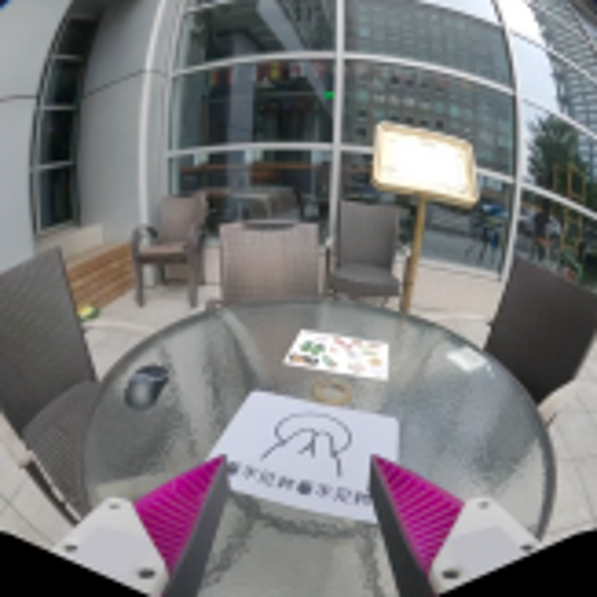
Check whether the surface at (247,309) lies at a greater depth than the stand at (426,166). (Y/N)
N
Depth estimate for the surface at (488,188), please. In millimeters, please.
It's about 2617 millimeters away.
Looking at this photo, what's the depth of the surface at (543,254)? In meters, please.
Depth: 2.614 meters.
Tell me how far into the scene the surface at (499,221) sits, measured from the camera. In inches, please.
106.1 inches, roughly.
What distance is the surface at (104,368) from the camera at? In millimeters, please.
Depth: 1829 millimeters.
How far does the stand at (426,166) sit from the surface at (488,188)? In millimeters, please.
Just about 2100 millimeters.
